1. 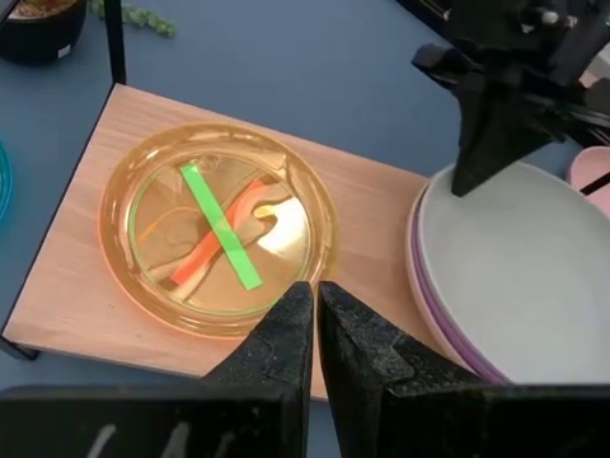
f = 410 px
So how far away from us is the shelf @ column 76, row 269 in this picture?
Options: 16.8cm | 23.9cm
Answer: 23.9cm
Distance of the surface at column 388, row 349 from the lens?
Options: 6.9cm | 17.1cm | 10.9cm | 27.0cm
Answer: 6.9cm
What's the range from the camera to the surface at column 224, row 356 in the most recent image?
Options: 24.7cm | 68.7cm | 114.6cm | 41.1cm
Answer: 24.7cm
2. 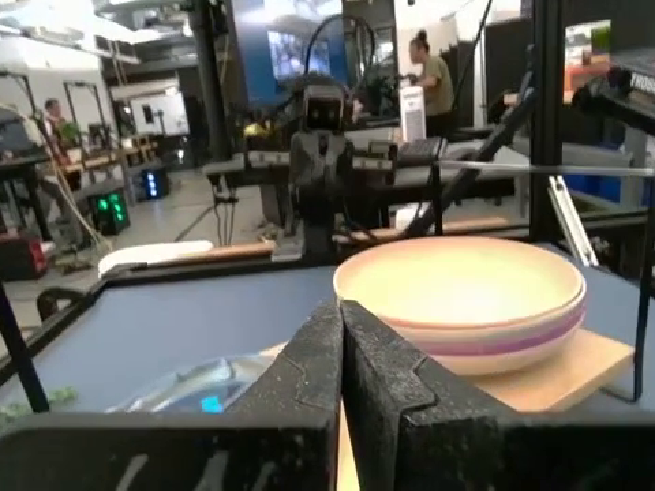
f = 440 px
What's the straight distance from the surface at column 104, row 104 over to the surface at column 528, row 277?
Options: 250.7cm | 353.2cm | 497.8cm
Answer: 497.8cm
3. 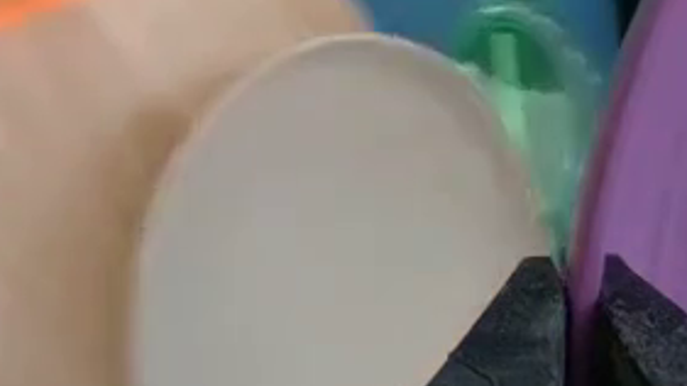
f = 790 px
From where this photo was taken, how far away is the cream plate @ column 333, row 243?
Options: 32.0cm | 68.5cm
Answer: 32.0cm
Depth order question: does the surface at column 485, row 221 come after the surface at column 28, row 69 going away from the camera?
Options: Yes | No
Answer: Yes
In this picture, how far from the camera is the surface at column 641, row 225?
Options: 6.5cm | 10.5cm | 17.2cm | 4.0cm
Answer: 10.5cm
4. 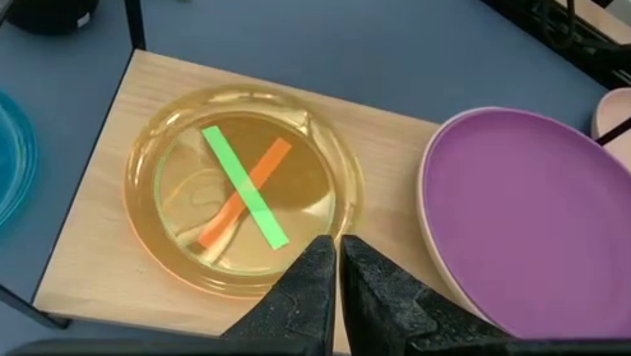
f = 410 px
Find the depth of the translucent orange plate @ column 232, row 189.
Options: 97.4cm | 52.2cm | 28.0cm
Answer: 28.0cm
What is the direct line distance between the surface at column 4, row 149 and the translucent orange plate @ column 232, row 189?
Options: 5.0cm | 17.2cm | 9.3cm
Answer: 17.2cm
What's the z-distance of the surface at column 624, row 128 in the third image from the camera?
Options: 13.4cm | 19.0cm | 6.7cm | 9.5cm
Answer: 9.5cm
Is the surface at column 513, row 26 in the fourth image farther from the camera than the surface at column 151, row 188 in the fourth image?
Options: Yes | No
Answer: Yes
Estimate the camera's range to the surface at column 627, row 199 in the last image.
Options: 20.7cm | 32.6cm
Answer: 32.6cm
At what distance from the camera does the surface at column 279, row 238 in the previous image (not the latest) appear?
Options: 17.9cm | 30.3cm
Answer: 30.3cm
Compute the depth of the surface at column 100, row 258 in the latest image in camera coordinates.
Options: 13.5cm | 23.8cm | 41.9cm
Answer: 23.8cm
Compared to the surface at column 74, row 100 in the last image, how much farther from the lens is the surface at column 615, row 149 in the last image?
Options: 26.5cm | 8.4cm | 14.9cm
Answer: 14.9cm
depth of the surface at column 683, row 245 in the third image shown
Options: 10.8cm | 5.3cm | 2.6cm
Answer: 10.8cm
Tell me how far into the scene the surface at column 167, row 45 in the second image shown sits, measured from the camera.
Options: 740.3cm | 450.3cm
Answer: 450.3cm
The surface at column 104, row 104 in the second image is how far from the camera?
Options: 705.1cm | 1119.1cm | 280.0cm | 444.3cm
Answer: 444.3cm
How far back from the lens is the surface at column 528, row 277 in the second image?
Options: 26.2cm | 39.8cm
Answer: 39.8cm
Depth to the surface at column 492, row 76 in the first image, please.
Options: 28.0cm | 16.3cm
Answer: 28.0cm
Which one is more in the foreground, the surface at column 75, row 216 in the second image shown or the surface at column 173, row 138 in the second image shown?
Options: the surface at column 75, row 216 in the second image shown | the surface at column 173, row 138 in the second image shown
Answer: the surface at column 75, row 216 in the second image shown
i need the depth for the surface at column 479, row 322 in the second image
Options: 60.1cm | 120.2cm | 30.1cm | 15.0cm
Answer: 30.1cm
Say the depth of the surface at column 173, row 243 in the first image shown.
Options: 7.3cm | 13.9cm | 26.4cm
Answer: 26.4cm
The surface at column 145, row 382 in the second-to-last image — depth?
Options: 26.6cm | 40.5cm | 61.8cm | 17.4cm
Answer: 26.6cm
